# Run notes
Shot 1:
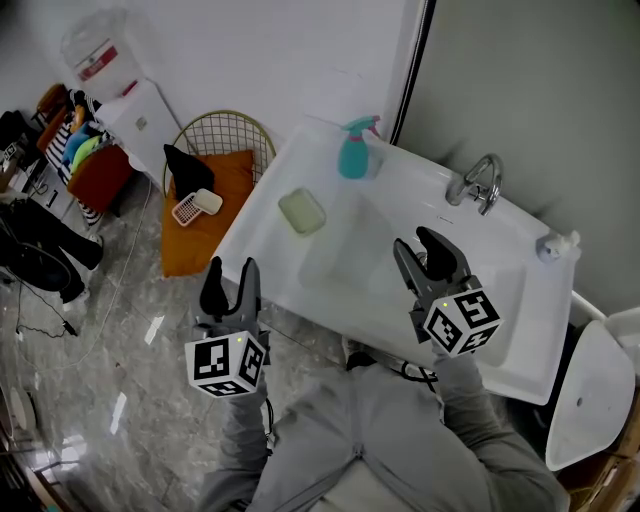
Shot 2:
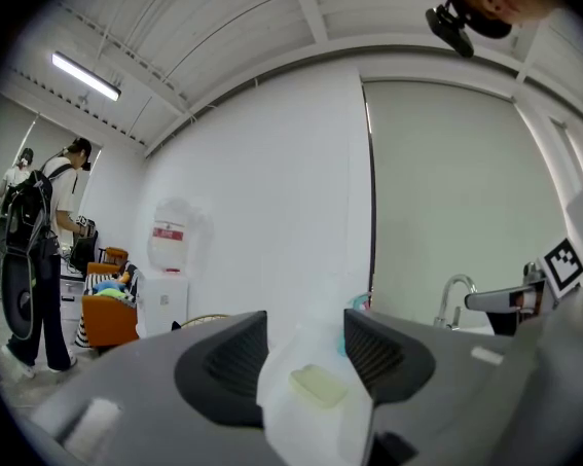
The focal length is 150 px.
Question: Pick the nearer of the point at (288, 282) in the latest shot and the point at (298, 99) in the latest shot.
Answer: The point at (288, 282) in the latest shot

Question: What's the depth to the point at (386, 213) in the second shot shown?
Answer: Approximately 0.670 m

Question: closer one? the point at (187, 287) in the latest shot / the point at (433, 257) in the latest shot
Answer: The point at (433, 257) in the latest shot

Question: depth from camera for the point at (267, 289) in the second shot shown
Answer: Approximately 0.672 m

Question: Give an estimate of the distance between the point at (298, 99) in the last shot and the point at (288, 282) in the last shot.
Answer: Approximately 1.212 m

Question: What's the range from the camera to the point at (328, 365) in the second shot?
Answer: Approximately 0.332 m

